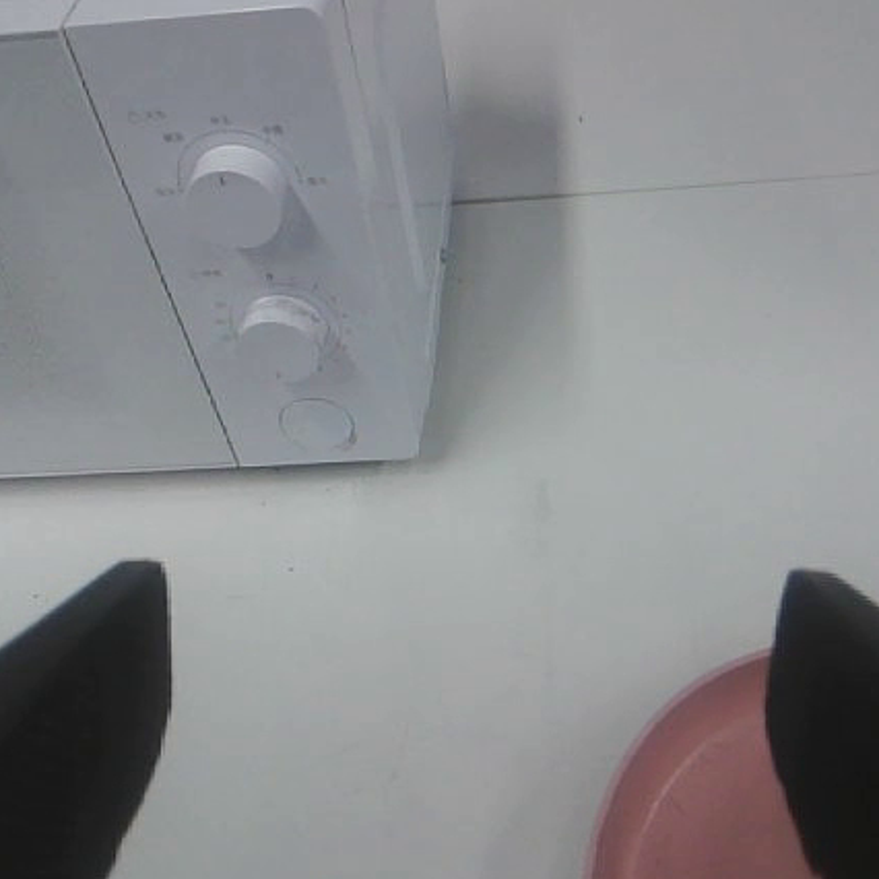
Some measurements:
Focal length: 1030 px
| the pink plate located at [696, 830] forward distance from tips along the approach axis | 19 cm |
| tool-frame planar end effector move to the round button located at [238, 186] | 8 cm left, 0 cm up |
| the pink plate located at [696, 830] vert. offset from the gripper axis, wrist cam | 22 cm down |
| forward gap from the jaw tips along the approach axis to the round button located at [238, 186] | 28 cm |
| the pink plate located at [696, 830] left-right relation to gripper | Right |
